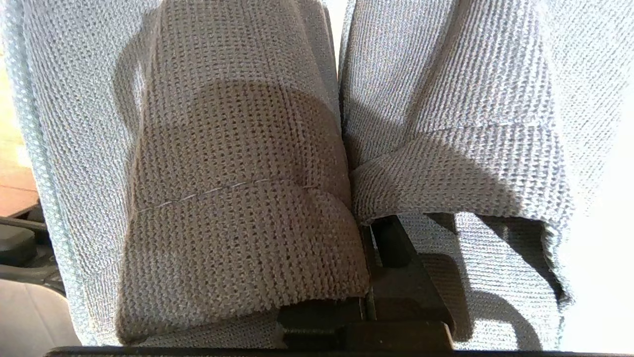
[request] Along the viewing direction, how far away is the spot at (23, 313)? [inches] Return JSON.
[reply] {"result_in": 9.5}
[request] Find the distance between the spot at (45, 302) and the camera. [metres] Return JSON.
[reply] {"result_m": 0.236}
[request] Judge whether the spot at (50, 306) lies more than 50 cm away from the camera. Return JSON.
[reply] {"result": false}
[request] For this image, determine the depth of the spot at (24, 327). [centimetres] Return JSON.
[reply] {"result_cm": 24.5}
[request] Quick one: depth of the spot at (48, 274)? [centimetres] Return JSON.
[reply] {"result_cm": 24.4}
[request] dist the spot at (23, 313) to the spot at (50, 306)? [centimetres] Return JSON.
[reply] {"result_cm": 2.4}
